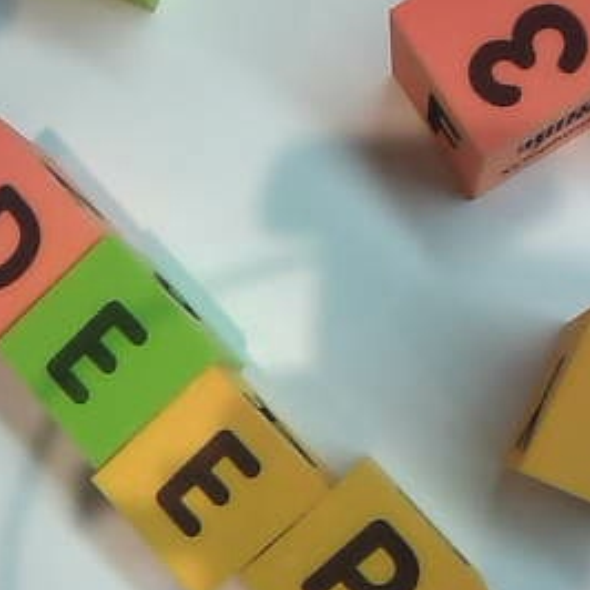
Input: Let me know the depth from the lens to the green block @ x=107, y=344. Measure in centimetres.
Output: 29.9 centimetres
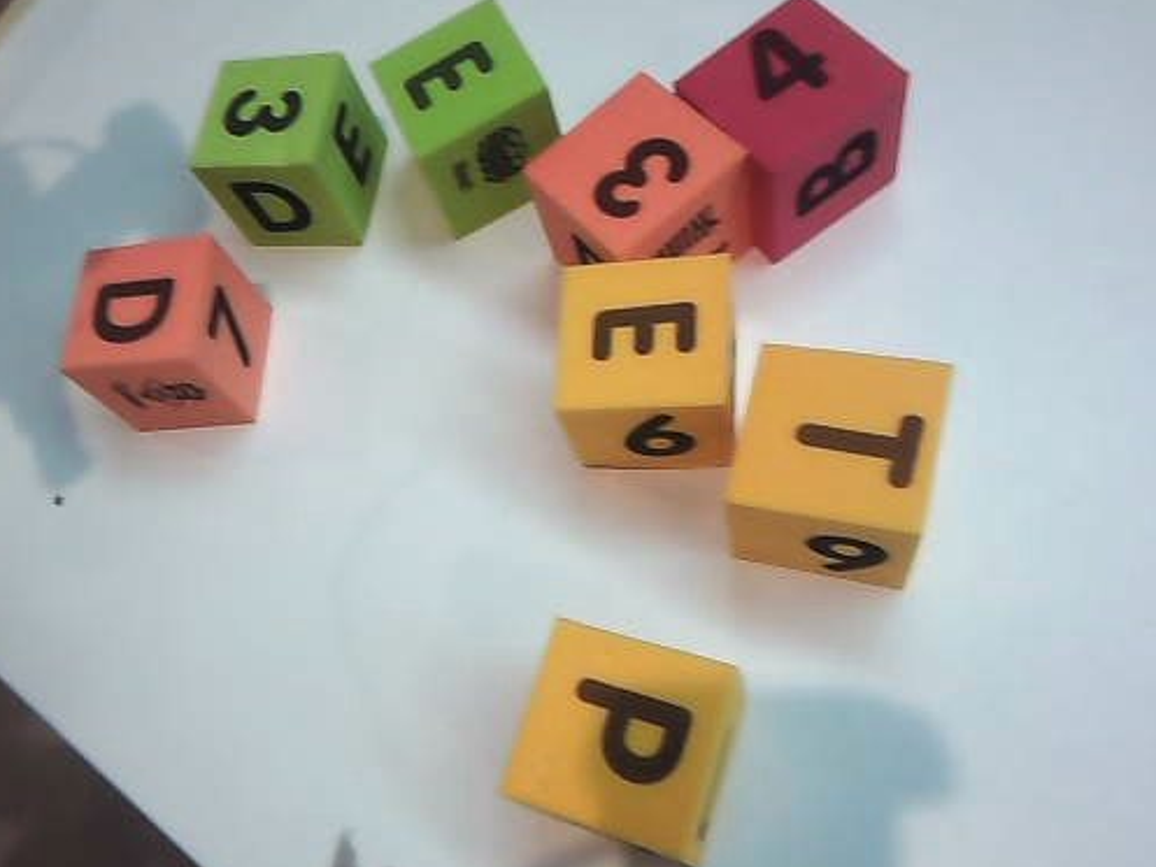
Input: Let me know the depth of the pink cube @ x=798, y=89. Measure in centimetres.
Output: 33.0 centimetres
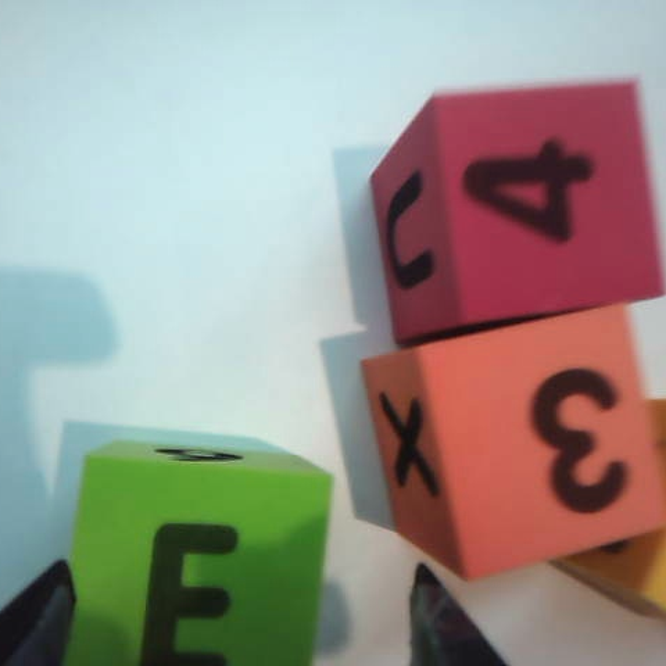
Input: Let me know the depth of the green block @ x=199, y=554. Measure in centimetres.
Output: 12.6 centimetres
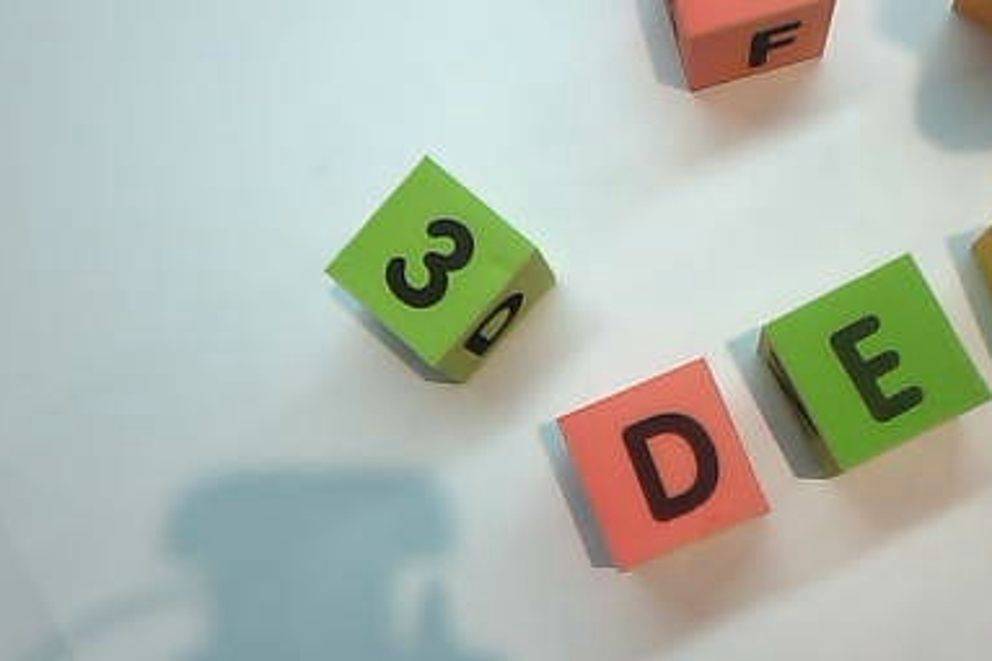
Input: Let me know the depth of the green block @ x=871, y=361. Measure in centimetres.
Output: 35.7 centimetres
